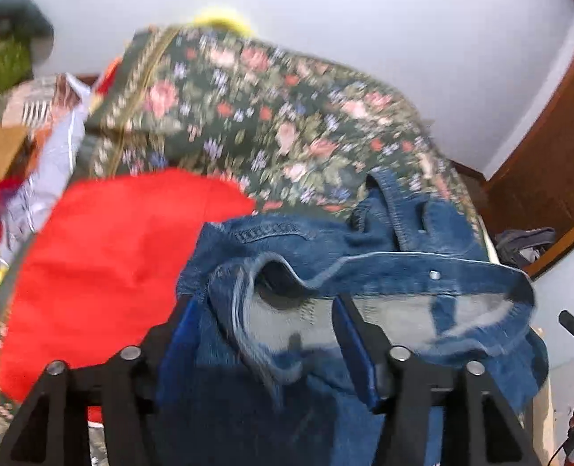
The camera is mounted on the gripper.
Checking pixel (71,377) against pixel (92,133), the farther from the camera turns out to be pixel (92,133).
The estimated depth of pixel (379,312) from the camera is 21.1 centimetres.
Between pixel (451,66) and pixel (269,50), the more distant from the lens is pixel (451,66).
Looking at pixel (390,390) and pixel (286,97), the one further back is pixel (286,97).
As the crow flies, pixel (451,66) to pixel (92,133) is 160.3 centimetres.
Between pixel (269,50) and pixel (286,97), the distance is 13.5 centimetres.
